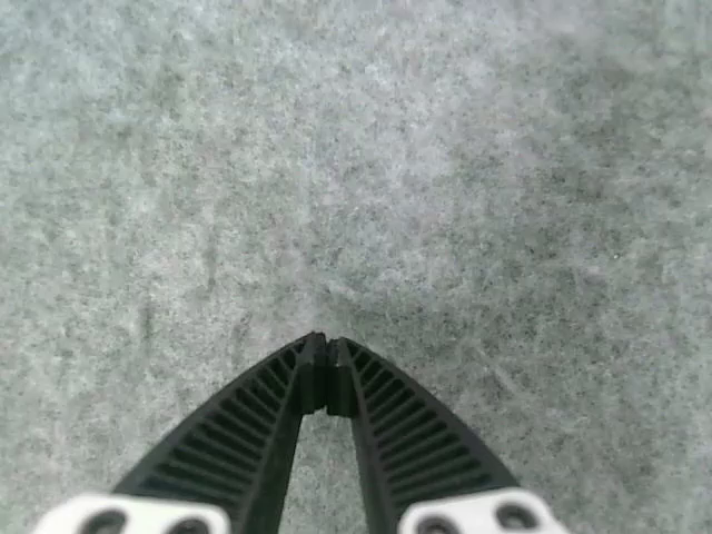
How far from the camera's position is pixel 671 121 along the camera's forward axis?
147mm

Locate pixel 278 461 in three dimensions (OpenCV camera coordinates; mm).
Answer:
(-17, 36, 94)

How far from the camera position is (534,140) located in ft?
0.479

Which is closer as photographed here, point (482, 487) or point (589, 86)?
point (482, 487)

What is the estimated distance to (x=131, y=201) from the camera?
14.3 centimetres

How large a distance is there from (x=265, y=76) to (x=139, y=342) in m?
0.084

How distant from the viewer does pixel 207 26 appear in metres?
0.150

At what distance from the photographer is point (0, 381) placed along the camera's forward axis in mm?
136

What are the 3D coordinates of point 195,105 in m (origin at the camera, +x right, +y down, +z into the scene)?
(-0.050, -0.047, 0.147)

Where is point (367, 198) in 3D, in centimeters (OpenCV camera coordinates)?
(0.0, -2.0, 14.4)

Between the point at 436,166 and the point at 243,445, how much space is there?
0.303 feet

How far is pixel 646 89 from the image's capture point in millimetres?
148

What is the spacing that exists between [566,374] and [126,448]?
0.121 metres

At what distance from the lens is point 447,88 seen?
148 millimetres

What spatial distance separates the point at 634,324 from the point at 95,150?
16.0cm

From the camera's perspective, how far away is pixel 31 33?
0.487 feet

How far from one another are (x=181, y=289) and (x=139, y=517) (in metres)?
0.079

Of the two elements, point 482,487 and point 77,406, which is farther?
point 77,406

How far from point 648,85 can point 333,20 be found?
0.095 m

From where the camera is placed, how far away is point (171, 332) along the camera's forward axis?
13.9 cm
